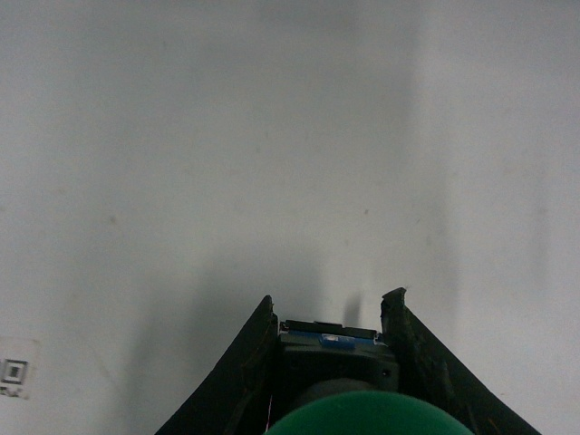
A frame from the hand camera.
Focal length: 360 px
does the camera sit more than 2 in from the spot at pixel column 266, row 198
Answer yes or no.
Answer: Yes
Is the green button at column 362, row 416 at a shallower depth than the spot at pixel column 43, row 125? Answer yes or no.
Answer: Yes
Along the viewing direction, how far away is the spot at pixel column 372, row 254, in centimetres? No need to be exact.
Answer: 13 cm, roughly.
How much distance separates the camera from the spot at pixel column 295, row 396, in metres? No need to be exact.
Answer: Looks like 0.08 m.
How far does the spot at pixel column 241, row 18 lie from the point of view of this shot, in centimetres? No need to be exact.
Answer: 15 cm from the camera.
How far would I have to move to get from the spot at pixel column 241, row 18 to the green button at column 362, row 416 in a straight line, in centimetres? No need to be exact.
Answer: Approximately 15 cm.
